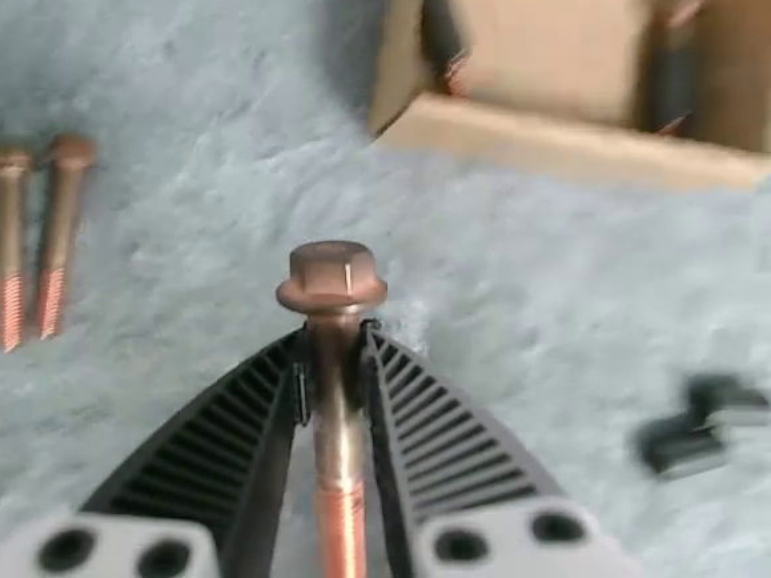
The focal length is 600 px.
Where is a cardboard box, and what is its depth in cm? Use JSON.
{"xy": [555, 11], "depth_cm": 27.1}
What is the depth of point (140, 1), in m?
0.237
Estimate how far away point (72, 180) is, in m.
0.222
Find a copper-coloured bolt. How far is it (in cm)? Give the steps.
Pixel: (8, 164)
Edge pixels: (8, 147), (8, 350)
Apparent span = 350 - 147 = 203 px
Physical span ~ 7.3 cm
Distance from the camera = focal length * physical span / apparent span = 600 * 7.3 / 203 = 21.6 cm
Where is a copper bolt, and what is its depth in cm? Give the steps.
Pixel: (73, 155)
Edge pixels: (56, 333), (74, 134)
Apparent span = sqrt((74 - 56)**2 + (333 - 134)**2) = 200 px
Physical span ~ 7.4 cm
Distance from the camera = focal length * physical span / apparent span = 600 * 7.4 / 200 = 22.2 cm
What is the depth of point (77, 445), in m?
0.227
